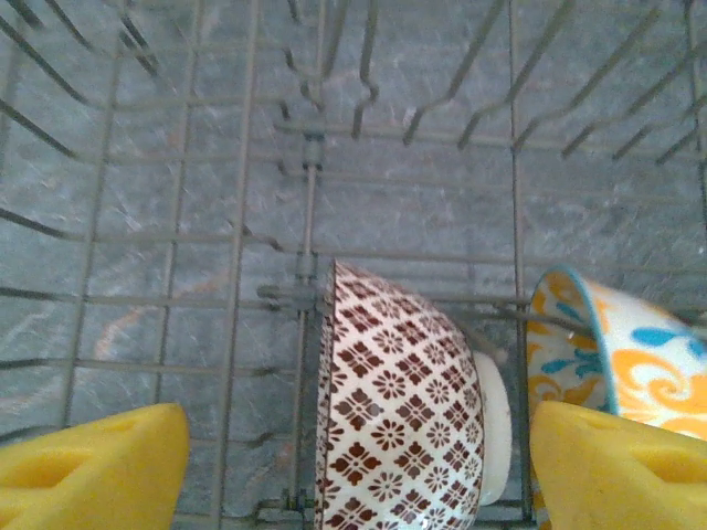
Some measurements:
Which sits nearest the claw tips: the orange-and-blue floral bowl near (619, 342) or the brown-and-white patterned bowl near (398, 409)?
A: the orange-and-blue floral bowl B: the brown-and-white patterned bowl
B
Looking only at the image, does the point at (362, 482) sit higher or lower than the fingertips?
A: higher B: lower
B
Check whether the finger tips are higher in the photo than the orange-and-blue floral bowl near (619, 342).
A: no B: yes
A
